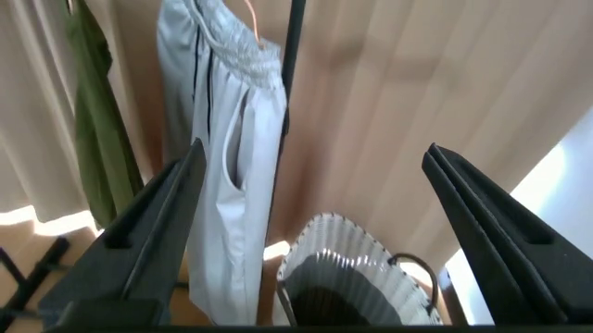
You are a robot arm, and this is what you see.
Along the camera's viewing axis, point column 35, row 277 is 0.90 m out.
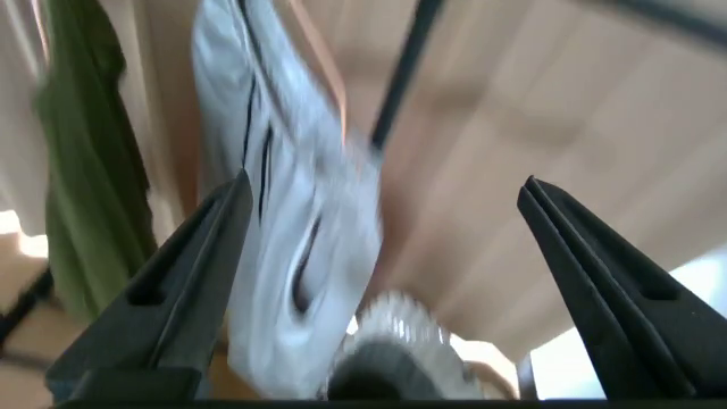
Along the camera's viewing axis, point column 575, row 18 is 0.50 m out.
